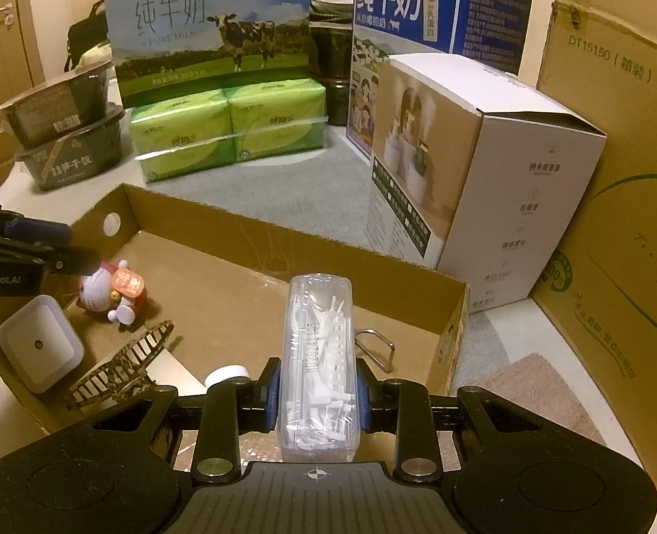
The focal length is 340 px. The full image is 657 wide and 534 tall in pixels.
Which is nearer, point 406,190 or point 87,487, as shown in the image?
point 87,487

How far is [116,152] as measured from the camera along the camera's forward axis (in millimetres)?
463

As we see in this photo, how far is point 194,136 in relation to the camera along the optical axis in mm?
402

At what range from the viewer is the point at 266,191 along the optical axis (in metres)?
0.411

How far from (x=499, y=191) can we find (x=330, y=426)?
0.169 m

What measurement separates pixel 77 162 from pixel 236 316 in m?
0.397

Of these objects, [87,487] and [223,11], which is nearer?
[87,487]

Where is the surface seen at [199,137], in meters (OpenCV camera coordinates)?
(-0.163, -0.169, 0.406)

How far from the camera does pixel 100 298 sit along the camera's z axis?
0.242m

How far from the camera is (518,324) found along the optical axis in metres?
0.285

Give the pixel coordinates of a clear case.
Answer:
[320,371]

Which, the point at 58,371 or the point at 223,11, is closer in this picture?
the point at 58,371

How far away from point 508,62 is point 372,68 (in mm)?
179

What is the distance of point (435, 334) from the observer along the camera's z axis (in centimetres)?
26.9

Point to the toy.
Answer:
[115,294]

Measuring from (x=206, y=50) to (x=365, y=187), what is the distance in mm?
286

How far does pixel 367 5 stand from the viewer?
0.348 m

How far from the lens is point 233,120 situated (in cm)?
41.3

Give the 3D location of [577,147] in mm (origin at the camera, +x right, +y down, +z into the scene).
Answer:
(169, -83, 182)
